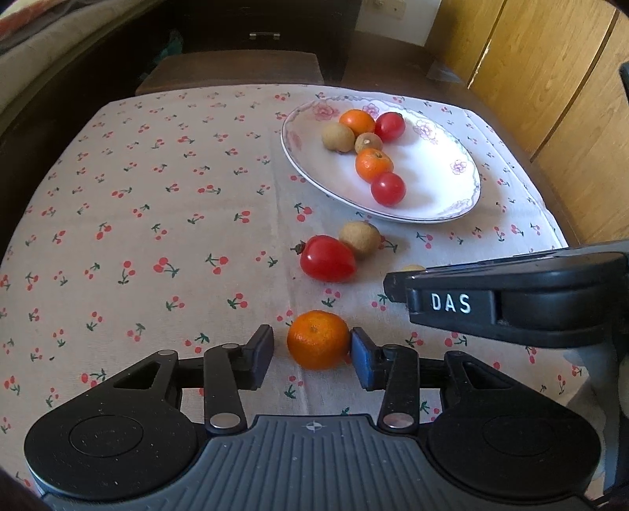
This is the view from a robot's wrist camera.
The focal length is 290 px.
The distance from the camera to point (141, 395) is 6 centimetres.
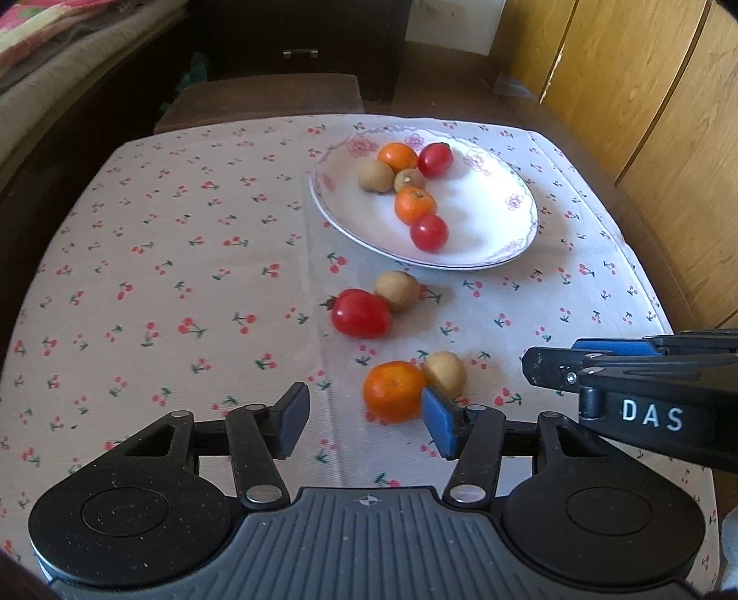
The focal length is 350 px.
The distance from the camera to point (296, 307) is 22 centimetres.
